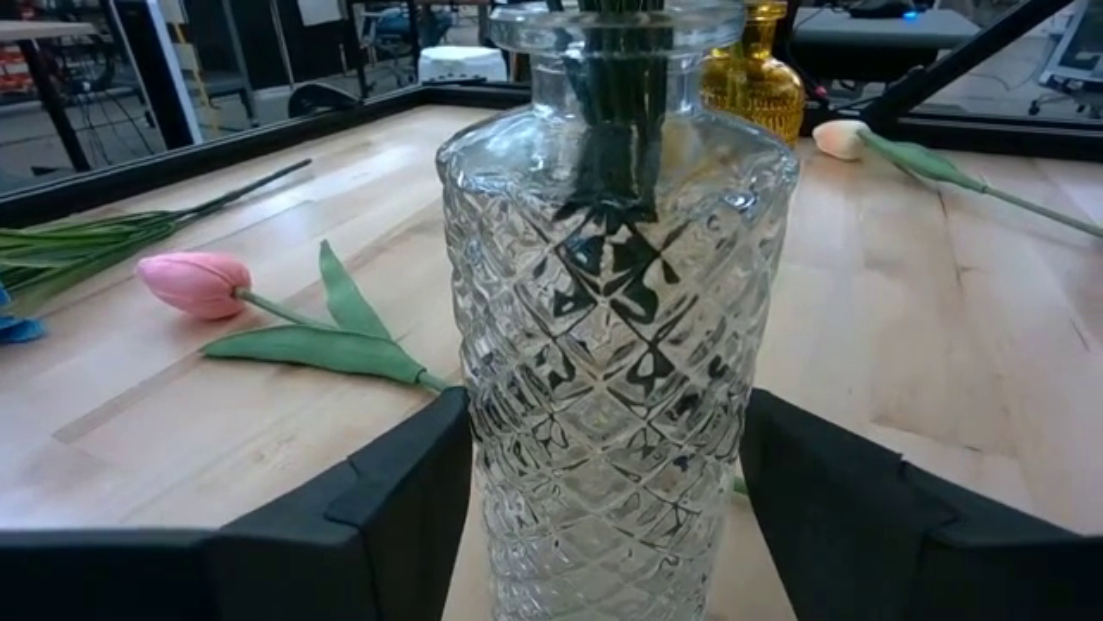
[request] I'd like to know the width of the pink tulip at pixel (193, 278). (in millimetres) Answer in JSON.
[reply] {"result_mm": 28}
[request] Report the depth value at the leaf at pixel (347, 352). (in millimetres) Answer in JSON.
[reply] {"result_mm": 227}
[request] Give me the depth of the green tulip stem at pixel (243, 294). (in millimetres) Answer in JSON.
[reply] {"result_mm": 261}
